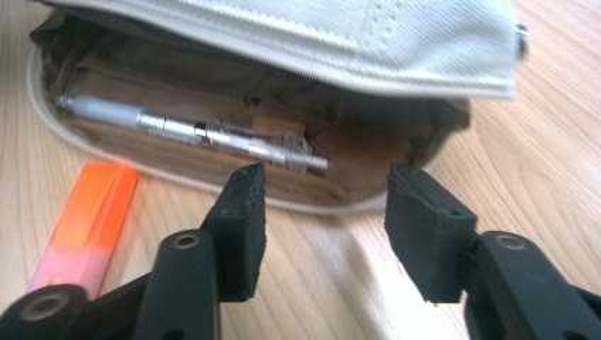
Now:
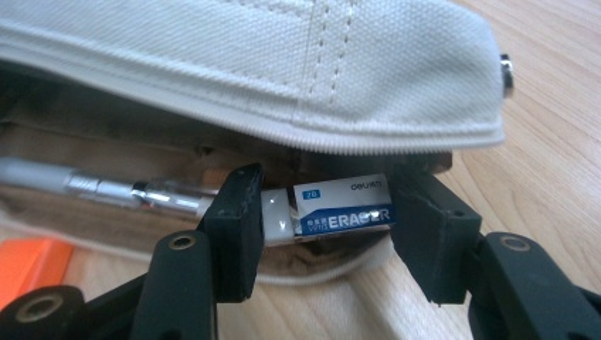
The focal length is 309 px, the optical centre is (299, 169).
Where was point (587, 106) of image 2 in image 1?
[600, 95]
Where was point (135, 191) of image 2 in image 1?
[197, 130]
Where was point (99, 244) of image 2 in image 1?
[163, 173]
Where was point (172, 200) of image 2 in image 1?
[227, 138]
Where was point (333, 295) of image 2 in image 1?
[357, 231]
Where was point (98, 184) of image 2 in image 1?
[164, 122]
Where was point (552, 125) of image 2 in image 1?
[564, 109]
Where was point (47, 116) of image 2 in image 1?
[116, 64]
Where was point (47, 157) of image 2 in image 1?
[117, 99]
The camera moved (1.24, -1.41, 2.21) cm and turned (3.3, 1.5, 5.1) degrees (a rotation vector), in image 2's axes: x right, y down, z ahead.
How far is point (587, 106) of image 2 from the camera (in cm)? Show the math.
Match in image 1: (600, 95)
Lens distortion: small
With the camera's turn undone = (600, 95) rotated by (-3.3, -1.5, -5.1) degrees = (574, 90)
Shift in y = 90 - 106 = -16 px
Pixels from centre = 90 - 169 = -79 px
Depth = (focal length × move down - pixels from centre × move ahead) / shift = (309 × (-1.41) - (-79) × 2.21) / (-16) = (-435.69 - (-174.59)) / (-16) = -261.1 / (-16) = 16.3 cm
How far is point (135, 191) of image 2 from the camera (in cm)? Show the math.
Match in image 1: (197, 130)
Lens distortion: small
With the camera's turn undone = (197, 130) rotated by (-3.3, -1.5, -5.1) degrees = (186, 157)
Shift in x = 186 - 135 = 51 px
Pixels from centre = 186 - 299 = -113 px
Depth = (focal length × move right - pixels from centre × move ahead) / shift = (309 × 1.24 - (-113) × 2.21) / 51 = (383.16 - (-249.73)) / 51 = 632.89 / 51 = 12.4 cm
